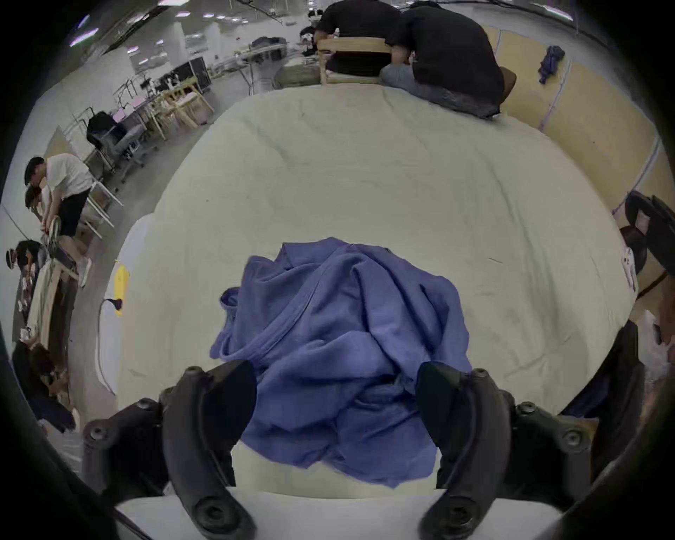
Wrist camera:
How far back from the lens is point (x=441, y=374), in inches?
3.0
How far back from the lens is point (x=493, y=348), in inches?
6.9
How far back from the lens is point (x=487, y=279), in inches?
8.4
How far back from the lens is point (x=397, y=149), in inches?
12.8
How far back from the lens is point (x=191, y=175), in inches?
12.6
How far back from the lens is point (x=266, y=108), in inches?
18.2
